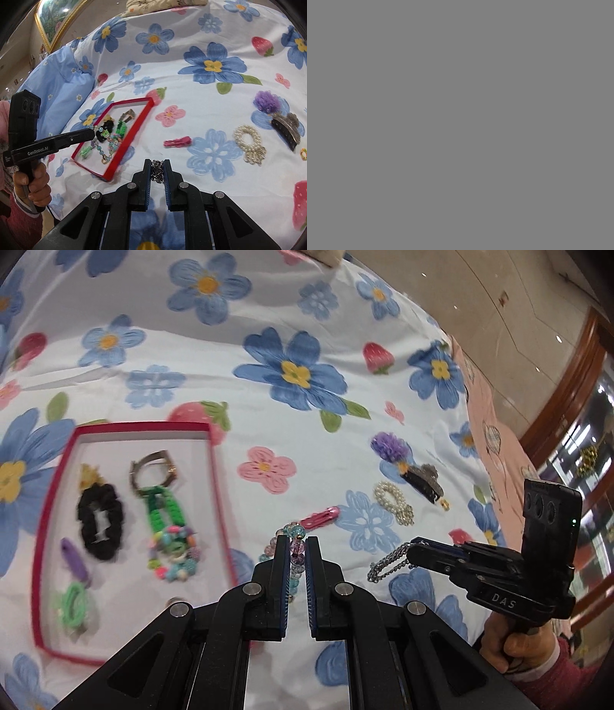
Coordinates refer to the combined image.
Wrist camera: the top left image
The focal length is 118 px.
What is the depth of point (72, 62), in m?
0.643
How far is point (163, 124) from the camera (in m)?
0.303
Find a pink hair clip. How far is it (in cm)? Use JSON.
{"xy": [178, 142], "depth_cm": 24.0}
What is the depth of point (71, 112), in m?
0.613
